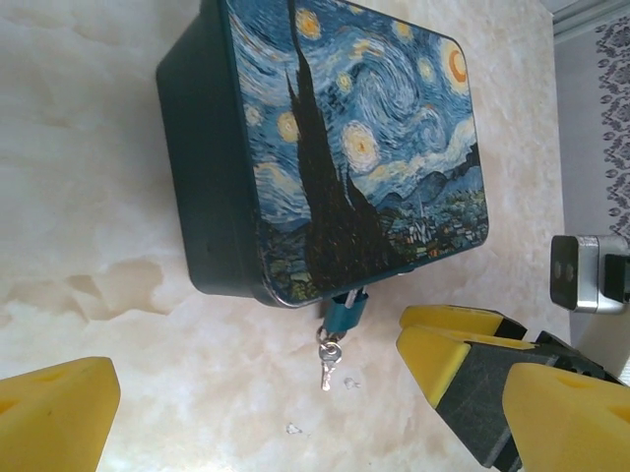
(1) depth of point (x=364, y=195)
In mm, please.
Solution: approx. 173 millimetres
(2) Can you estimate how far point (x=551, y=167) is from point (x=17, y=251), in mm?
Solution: approx. 609 millimetres
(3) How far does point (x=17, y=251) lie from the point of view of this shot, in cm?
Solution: approx. 15.2 centimetres
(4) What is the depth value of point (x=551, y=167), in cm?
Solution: approx. 53.9 centimetres
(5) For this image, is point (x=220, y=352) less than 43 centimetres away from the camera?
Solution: yes
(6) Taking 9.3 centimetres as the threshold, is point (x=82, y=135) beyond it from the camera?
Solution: yes
